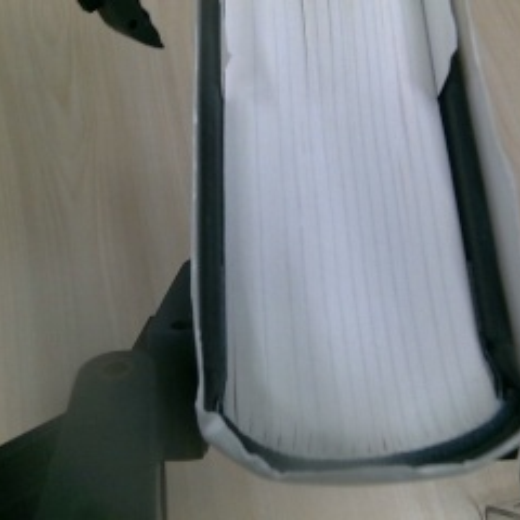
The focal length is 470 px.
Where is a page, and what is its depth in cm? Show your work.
Location: (360, 382)
Edges: (226, 229), (458, 229)
Apparent size = 458 - 226 = 232 px
Actual size ≈ 3.8 cm
Depth = focal length * actual size / apparent size = 470 * 3.8 / 232 = 7.7 cm
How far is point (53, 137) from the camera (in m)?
0.314
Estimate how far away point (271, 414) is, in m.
0.072
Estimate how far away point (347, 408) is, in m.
0.071
